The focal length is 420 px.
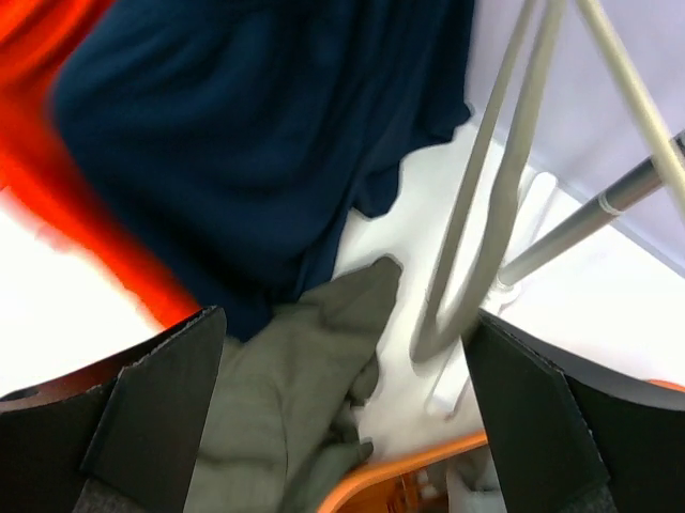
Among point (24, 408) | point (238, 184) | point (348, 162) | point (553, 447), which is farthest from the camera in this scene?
point (348, 162)

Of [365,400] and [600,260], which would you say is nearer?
[365,400]

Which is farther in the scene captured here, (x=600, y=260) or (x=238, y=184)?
(x=600, y=260)

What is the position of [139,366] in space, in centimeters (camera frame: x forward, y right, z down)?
(9.1, -4.5, 2.3)

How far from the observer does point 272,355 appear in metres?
0.47

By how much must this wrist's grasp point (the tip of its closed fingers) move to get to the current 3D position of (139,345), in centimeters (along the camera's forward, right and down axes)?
(-4.4, -5.0, 0.2)

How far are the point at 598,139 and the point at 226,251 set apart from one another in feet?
1.61

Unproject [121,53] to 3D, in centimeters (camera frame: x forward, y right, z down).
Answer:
(17.7, -9.6, -8.8)

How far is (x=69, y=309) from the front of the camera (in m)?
0.51

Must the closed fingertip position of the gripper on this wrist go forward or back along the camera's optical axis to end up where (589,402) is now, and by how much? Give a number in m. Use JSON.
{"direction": "back", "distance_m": 0.077}

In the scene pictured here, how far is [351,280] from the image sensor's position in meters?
0.52

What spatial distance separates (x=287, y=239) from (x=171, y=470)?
1.004 feet

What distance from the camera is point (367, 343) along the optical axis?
1.619 ft

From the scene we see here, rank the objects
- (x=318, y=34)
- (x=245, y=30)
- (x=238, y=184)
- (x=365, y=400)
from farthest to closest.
(x=365, y=400) → (x=238, y=184) → (x=318, y=34) → (x=245, y=30)

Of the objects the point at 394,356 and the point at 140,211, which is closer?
the point at 140,211

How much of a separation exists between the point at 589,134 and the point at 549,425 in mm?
568

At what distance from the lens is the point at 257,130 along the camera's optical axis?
10.25 inches

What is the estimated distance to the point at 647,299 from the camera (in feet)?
1.86

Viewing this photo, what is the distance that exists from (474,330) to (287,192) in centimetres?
24.7

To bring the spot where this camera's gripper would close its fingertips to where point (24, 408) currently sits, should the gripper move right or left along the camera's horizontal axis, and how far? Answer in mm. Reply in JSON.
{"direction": "left", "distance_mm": 46}

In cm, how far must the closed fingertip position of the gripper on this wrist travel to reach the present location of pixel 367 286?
36.7

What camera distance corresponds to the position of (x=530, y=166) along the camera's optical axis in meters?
0.63

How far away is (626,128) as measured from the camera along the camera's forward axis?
19.78 inches

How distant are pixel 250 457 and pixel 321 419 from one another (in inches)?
3.19

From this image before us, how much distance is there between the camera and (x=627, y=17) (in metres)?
0.42

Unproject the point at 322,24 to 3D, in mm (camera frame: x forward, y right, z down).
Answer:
(233, -14, -133)
